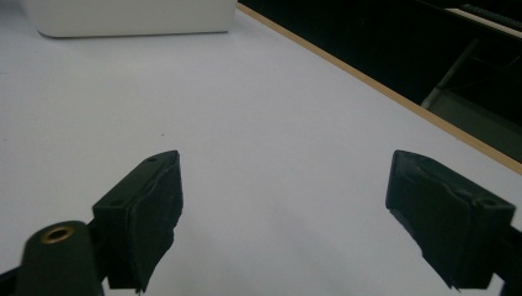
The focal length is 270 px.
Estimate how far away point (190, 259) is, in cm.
15.7
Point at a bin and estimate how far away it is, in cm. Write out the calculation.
Pixel: (129, 17)
Edges: (30, 19), (233, 19)
Size in the image = 233 − 30 = 203 px
True size ≈ 25.8 cm
Distance from the camera = focal length × true size / size in the image = 270 × 25.8 / 203 = 34.3 cm
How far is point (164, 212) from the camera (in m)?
0.08
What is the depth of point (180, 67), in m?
0.33
